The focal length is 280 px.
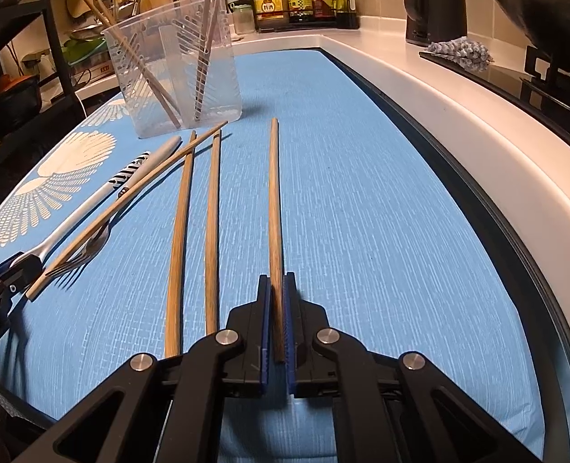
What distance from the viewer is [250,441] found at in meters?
0.08

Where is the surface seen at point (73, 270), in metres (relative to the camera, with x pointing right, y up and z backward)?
(-0.143, -0.029, -0.146)

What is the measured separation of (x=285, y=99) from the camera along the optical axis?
0.33 metres

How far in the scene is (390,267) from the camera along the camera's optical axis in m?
0.14

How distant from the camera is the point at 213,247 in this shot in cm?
15.2

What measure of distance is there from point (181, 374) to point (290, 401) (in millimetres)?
53

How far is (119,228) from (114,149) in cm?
18.0

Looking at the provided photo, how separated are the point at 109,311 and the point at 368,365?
0.13 metres

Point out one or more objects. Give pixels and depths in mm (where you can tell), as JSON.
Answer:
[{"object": "clear holder", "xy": [174, 71]}, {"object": "single chopstick", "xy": [274, 201], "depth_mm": 178}]

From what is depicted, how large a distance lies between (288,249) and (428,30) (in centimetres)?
59.1

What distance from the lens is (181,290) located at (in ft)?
0.44

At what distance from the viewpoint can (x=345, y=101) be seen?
0.31 m

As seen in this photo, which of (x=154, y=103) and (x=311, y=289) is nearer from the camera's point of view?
(x=311, y=289)

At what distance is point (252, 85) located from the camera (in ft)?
1.32

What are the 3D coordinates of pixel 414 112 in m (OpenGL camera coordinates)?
(0.123, 0.110, -0.223)

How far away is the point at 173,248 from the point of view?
0.15 meters

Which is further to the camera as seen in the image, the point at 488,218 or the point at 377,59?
the point at 377,59
